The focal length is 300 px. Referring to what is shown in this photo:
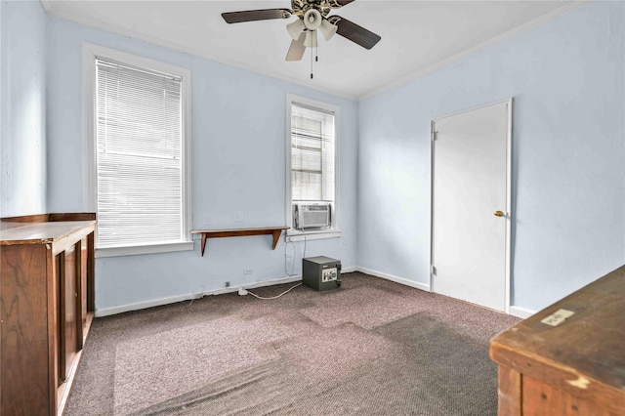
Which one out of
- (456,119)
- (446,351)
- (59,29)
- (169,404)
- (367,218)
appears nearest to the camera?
(169,404)

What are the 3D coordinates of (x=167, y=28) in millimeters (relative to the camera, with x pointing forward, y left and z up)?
(2803, 1356, 1676)

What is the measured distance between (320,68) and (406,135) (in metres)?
1.35

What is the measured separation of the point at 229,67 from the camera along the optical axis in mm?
3432

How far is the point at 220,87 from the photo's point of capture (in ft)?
11.1

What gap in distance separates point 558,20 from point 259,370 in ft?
11.8

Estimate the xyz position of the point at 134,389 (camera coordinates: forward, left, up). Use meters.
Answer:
(1.71, 1.02, -1.03)

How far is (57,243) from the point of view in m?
1.16

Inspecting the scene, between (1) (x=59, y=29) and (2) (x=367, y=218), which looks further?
(2) (x=367, y=218)

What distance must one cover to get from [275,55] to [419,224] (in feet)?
8.44

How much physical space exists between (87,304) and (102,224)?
28.4 inches

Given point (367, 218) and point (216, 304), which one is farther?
point (367, 218)

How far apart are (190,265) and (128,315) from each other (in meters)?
0.71

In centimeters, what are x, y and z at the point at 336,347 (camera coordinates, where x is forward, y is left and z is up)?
(220, -18, -102)

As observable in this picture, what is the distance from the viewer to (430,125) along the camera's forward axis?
11.6 feet

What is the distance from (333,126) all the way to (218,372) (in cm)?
346

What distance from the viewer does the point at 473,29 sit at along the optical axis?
280 centimetres

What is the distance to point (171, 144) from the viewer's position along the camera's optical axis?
3133 mm

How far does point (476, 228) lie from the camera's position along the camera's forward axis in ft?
10.1

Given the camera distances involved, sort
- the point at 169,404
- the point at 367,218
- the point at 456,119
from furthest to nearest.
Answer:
the point at 367,218
the point at 456,119
the point at 169,404

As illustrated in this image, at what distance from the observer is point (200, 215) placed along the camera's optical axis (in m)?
3.26

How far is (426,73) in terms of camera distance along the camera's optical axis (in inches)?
141
